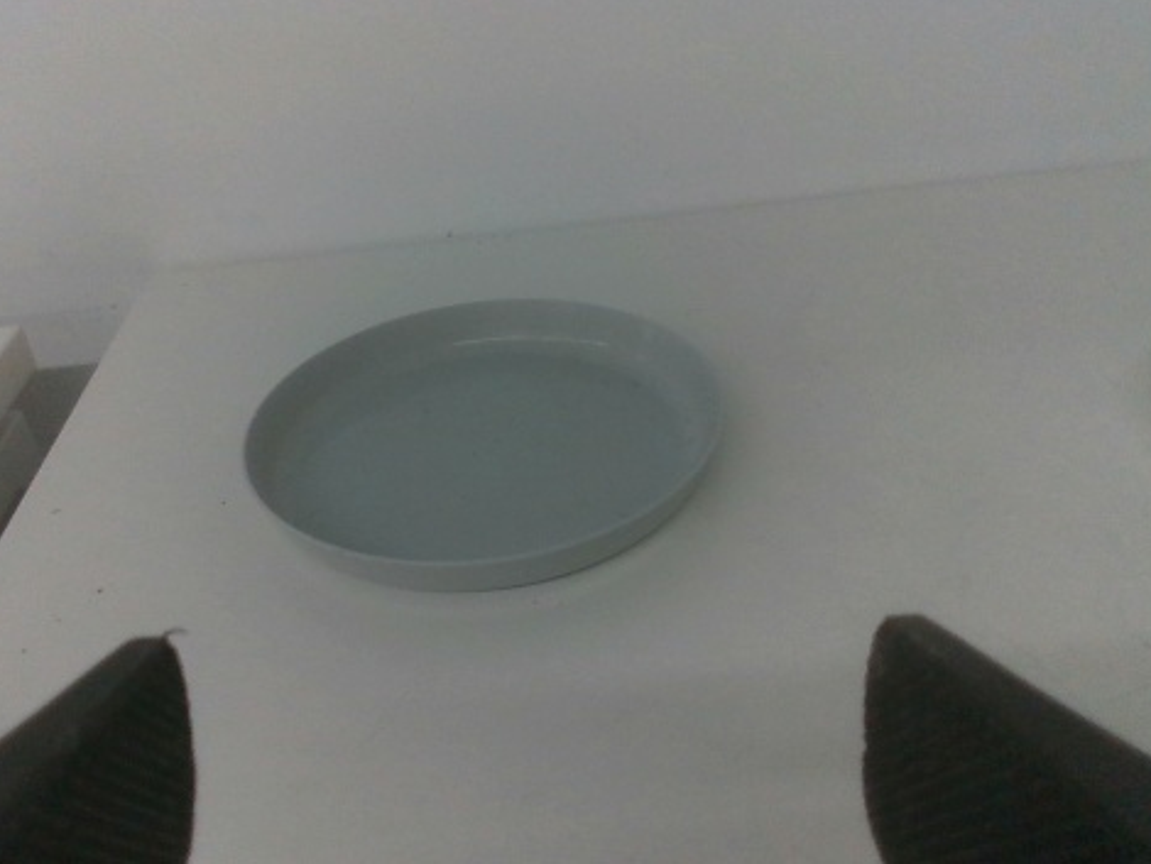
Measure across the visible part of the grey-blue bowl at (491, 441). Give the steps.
Actual size ≈ 17.9 cm
Opposite edges: (253, 485), (722, 407)
Size in pixels = √((722 - 253)² + (485 - 407)²) = 475 px
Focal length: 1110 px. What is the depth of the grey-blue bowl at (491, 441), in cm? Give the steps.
Distance = focal length × actual size / size in pixels = 1110 × 17.9 / 475 = 41.8 cm
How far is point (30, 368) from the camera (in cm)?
57.9
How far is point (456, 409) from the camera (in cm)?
46.0
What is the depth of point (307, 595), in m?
0.376
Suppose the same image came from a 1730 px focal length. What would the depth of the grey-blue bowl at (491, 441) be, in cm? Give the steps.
Distance = focal length × actual size / size in pixels = 1730 × 17.9 / 475 = 65.2 cm
